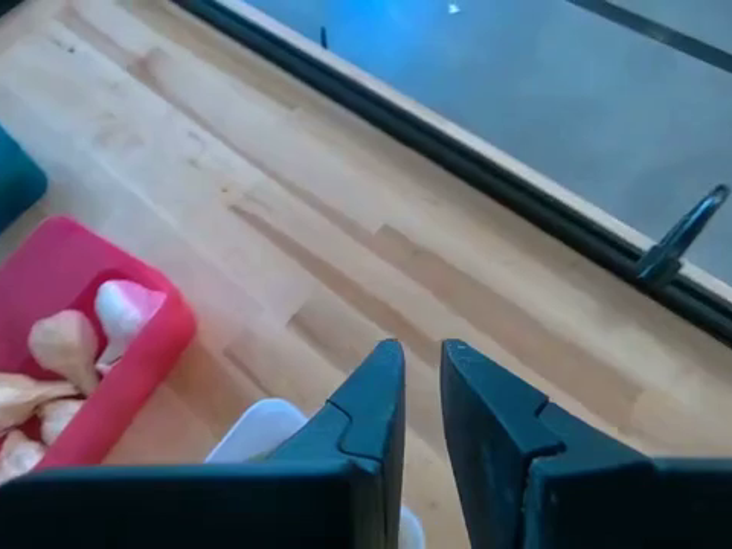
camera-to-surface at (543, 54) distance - 1575 millimeters
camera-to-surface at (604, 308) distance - 355 millimeters
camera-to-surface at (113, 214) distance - 441 millimeters
